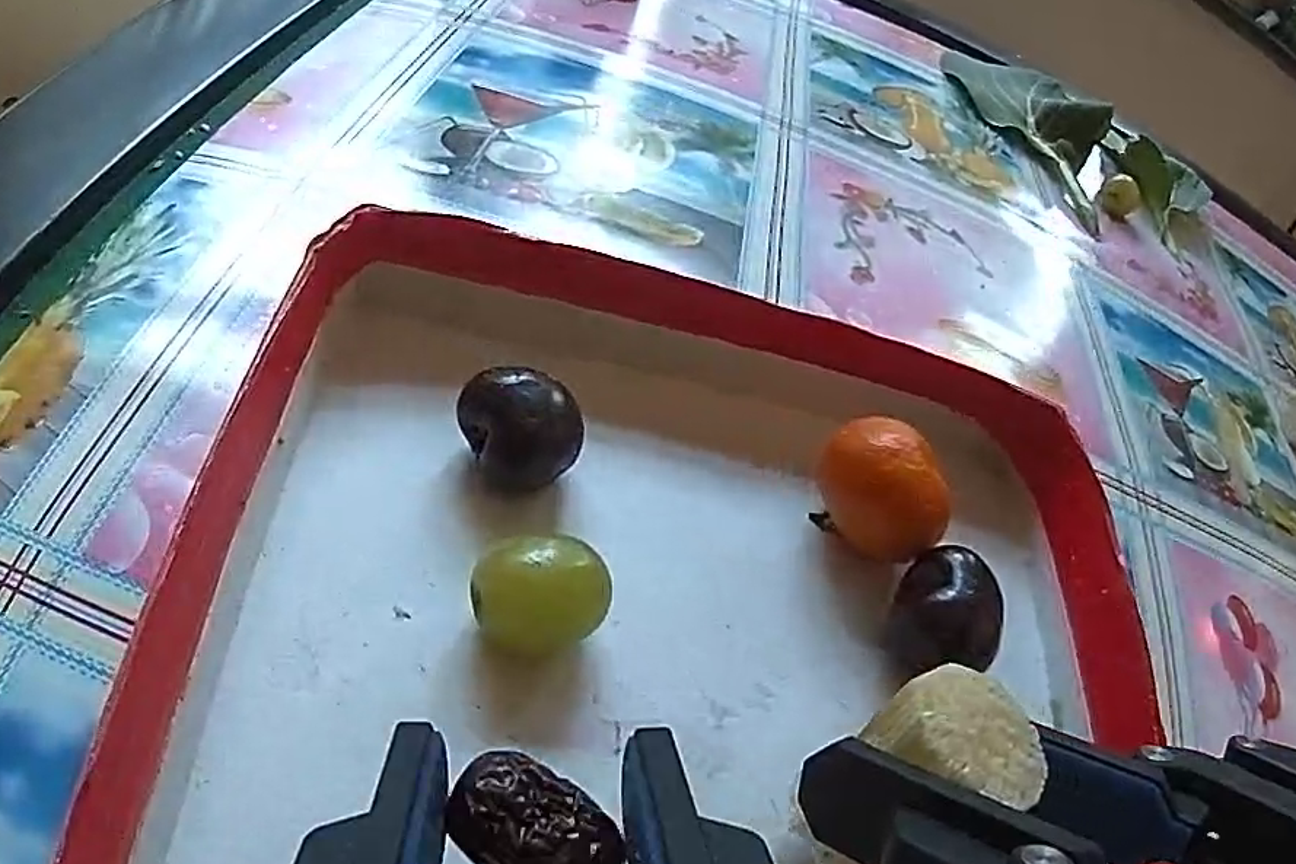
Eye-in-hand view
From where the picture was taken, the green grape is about 16 cm away.
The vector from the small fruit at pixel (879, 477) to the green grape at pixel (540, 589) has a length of 8 cm.
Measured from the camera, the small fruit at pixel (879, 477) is 18 cm away.
